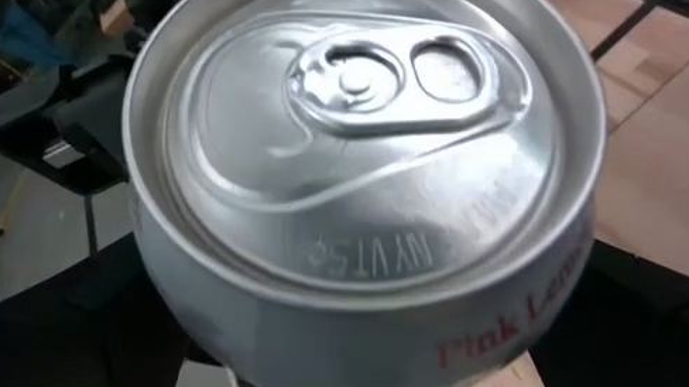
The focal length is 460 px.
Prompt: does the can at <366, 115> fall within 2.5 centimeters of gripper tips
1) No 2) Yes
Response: 1

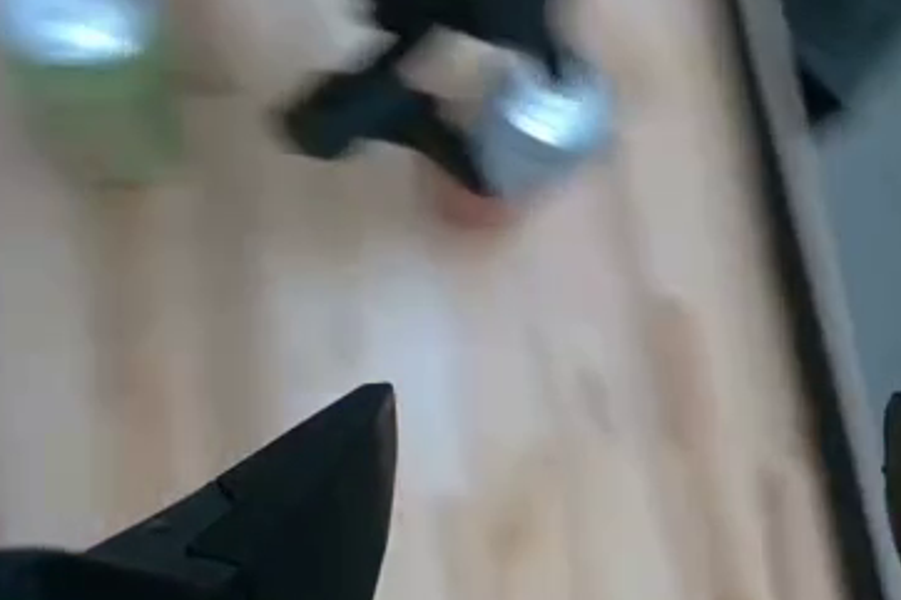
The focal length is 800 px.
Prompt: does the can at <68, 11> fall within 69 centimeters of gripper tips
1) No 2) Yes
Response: 2

